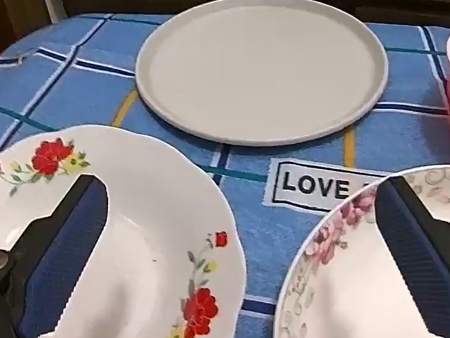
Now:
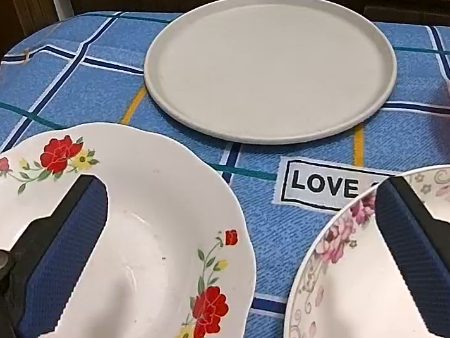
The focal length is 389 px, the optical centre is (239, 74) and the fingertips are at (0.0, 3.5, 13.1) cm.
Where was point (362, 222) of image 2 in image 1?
[352, 223]
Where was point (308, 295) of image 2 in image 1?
[298, 297]
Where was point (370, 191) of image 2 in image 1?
[360, 192]
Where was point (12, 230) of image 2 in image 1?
[5, 232]
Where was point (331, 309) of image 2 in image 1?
[325, 310]
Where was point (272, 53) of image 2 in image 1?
[263, 55]
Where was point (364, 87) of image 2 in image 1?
[356, 88]
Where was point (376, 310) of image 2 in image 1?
[369, 311]
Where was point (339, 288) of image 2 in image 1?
[332, 290]
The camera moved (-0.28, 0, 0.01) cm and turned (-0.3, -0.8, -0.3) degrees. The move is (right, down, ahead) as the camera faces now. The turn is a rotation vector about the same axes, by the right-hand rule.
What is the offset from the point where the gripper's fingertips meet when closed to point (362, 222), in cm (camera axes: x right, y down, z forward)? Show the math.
Same point in image 1: (352, 223)
Lens distortion: too large to triangulate
Estimated depth ≈ 17.5 cm
Right of the camera ≈ 6.0 cm
Down from the camera ≈ 7.3 cm
From the fingertips = (right, down, depth) - fingertips = (6.0, 7.3, 17.5) - (0.0, 3.5, 13.1) = (6.0, 3.8, 4.4) cm
Between the fingers? no
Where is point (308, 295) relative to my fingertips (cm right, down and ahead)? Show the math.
Same point in image 1: (298, 297)
Lens distortion: too large to triangulate
Estimated depth ≈ 14.5 cm
Right of the camera ≈ 2.9 cm
Down from the camera ≈ 9.4 cm
From the fingertips = (right, down, depth) - fingertips = (2.9, 9.4, 14.5) - (0.0, 3.5, 13.1) = (2.9, 5.9, 1.4) cm
Between the fingers? no
